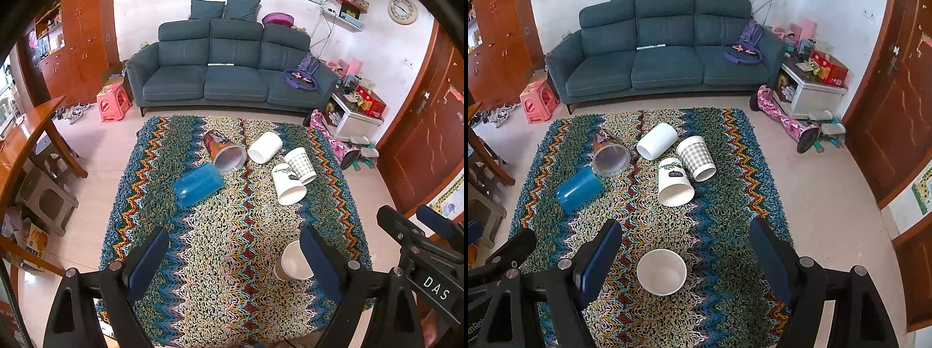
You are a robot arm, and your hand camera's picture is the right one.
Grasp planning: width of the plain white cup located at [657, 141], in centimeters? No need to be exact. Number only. 6
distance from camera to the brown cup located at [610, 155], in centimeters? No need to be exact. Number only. 46
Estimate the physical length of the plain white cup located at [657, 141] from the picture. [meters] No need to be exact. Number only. 0.10
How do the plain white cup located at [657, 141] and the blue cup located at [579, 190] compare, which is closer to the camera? blue cup
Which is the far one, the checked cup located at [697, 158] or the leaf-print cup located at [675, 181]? checked cup
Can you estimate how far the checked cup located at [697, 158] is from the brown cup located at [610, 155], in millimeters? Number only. 205
